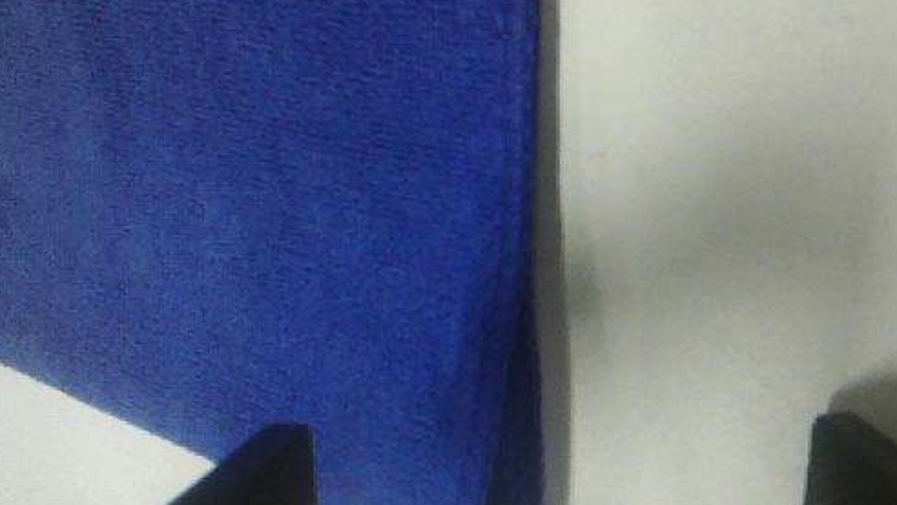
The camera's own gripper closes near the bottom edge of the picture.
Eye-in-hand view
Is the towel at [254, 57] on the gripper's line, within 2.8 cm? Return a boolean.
False

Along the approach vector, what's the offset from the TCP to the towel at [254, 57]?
4.9 cm

